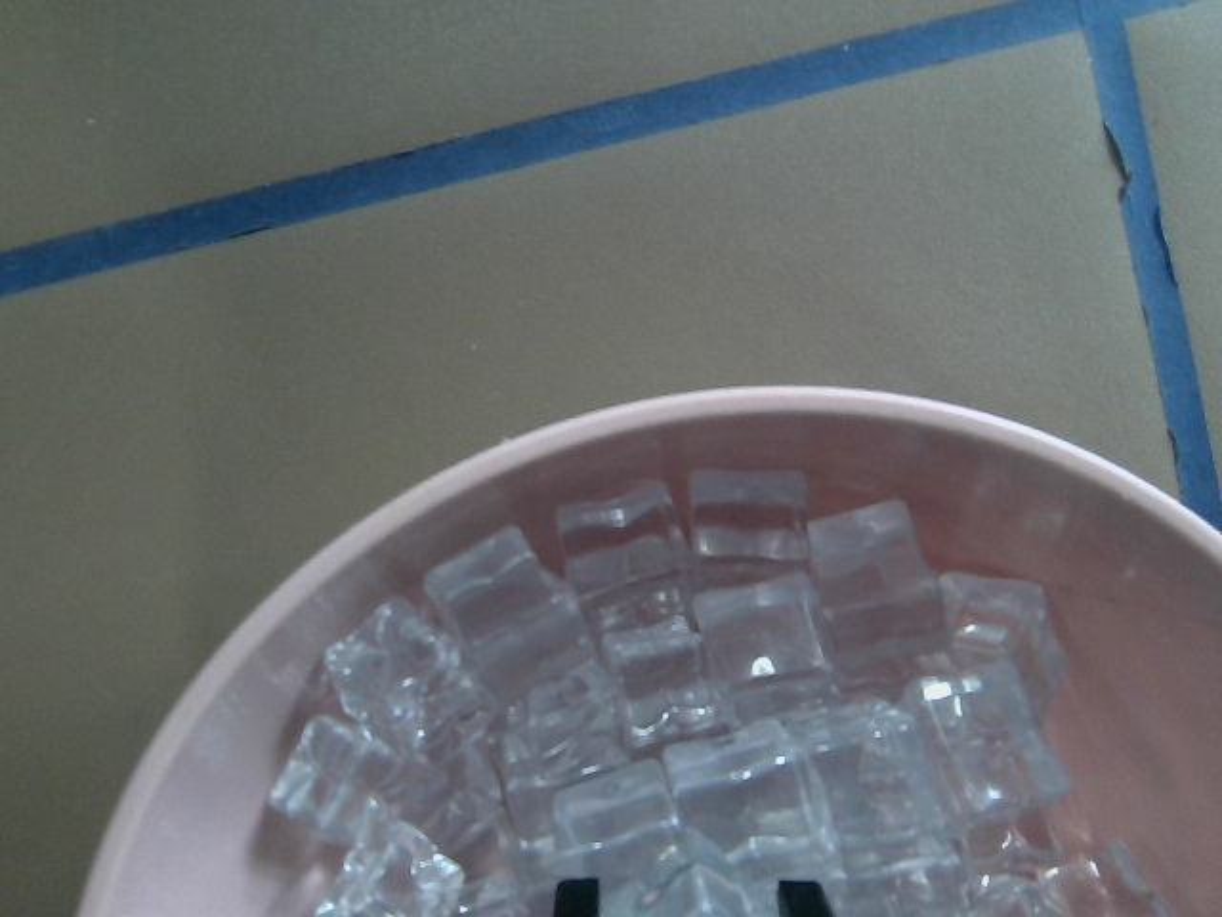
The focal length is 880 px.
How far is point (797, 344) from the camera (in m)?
0.216
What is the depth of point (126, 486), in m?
0.212
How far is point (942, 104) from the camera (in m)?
0.213
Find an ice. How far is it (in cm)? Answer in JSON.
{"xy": [625, 549], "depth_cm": 17.0}
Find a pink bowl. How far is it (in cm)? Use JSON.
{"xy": [1012, 501], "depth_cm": 14.2}
